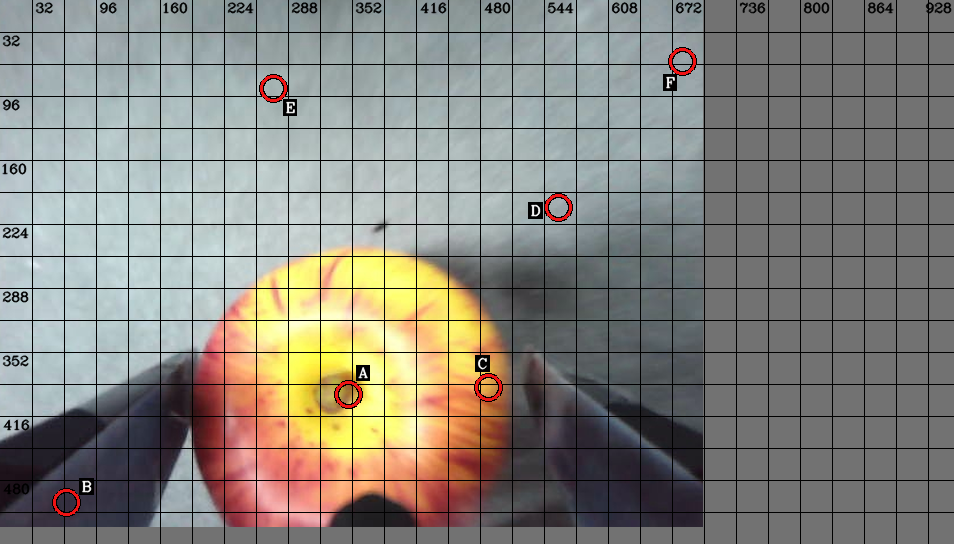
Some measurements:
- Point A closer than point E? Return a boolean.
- True
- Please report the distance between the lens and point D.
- Roughly 6.3 inches
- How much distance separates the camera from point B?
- Roughly 3.2 inches
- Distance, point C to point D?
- Roughly 3.4 inches
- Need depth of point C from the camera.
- Roughly 3.8 inches
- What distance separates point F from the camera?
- Roughly 6.4 inches
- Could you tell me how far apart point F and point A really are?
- Roughly 6.0 inches
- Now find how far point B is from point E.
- Roughly 5.3 inches
